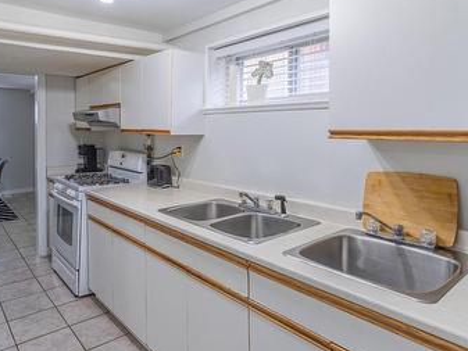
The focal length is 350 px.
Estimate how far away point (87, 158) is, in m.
3.914
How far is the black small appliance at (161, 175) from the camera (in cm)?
296.9
